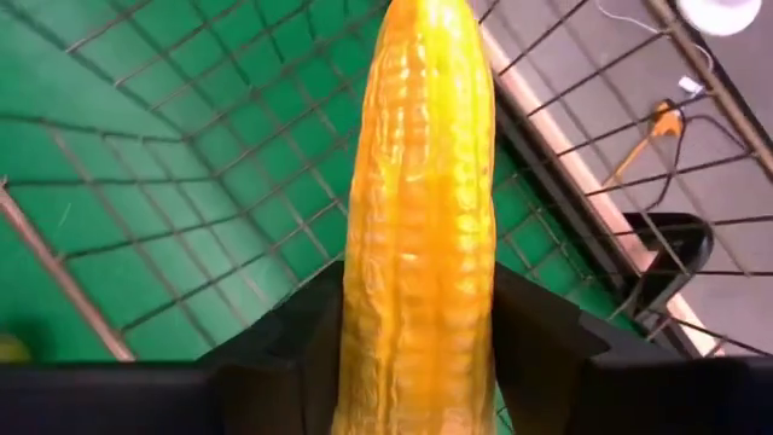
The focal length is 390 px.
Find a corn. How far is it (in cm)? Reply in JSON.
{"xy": [416, 218], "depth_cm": 8.2}
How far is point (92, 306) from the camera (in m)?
0.121
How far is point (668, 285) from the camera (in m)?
0.238
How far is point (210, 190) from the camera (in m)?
0.243
